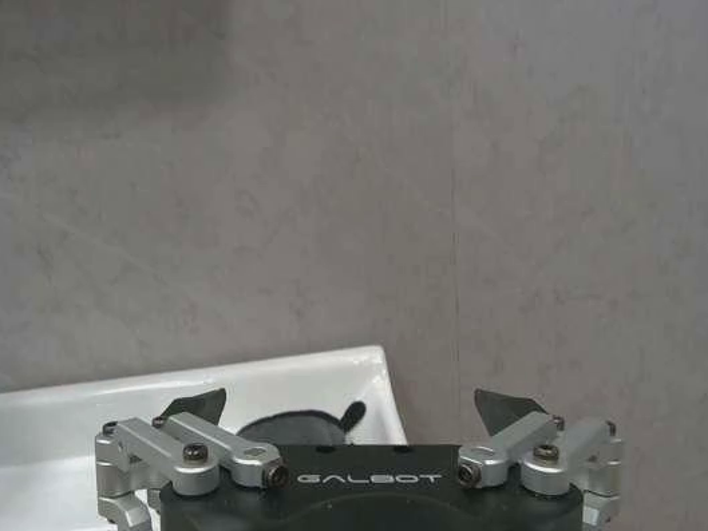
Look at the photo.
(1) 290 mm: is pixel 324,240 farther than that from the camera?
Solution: Yes
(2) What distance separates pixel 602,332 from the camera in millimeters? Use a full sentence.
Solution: From the viewpoint of this photo, pixel 602,332 is 568 mm away.
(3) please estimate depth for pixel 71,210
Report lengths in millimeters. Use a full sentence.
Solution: The estimated depth of pixel 71,210 from the camera is 451 mm.
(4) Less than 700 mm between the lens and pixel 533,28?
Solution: Yes
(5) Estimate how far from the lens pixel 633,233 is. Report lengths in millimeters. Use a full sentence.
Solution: Pixel 633,233 has a depth from the camera of 535 mm.
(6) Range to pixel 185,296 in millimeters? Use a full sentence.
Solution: Relative to the camera, pixel 185,296 sits at a depth of 491 mm.
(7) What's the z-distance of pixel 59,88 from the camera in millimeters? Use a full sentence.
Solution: Pixel 59,88 appears at a camera distance of 419 mm.
